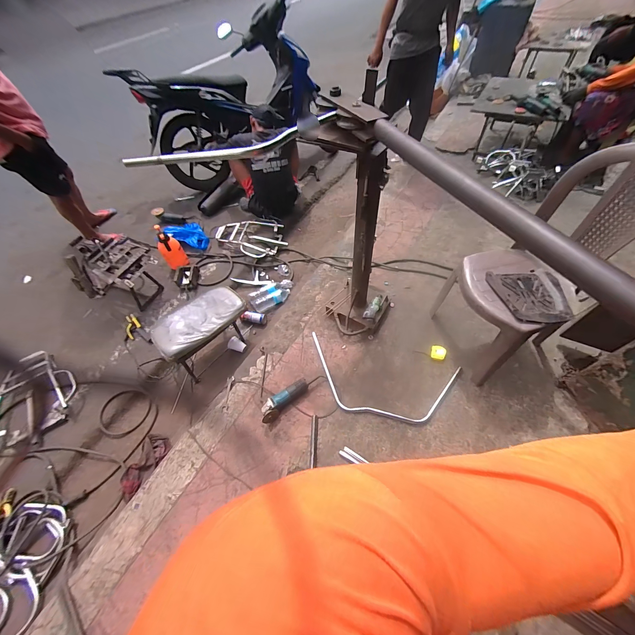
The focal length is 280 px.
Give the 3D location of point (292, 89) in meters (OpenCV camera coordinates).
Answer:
(-0.212, -1.899, 2.305)

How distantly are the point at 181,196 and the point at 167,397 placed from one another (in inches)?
70.71

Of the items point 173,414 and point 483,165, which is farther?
point 483,165

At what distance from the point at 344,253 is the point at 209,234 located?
3.647ft

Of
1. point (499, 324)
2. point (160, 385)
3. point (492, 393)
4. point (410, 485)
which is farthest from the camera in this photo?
point (160, 385)

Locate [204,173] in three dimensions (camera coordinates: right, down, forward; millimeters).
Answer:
(-1009, -1286, 2474)

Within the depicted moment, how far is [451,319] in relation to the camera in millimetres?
1483

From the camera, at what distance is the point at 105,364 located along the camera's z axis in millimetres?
1657

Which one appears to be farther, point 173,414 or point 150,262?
point 150,262

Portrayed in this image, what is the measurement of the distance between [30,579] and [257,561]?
178.6cm

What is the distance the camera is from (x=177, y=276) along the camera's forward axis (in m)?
1.957

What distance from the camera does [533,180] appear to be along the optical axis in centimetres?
204.4

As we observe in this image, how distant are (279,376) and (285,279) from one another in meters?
0.801

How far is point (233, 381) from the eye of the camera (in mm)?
1438

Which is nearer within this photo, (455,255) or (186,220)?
(455,255)

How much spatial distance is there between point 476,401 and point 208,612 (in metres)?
1.417

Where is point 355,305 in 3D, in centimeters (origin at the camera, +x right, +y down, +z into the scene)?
(19.7, -6.5, 144.6)

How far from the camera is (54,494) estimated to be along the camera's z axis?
128.8cm

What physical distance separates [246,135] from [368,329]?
1600 millimetres

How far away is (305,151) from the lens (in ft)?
8.385

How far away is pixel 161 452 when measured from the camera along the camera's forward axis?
135.8 cm

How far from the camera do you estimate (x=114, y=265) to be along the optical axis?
1.687m

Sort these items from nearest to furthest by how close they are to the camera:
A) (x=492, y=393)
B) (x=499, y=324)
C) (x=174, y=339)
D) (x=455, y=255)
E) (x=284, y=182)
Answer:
(x=499, y=324)
(x=492, y=393)
(x=174, y=339)
(x=455, y=255)
(x=284, y=182)
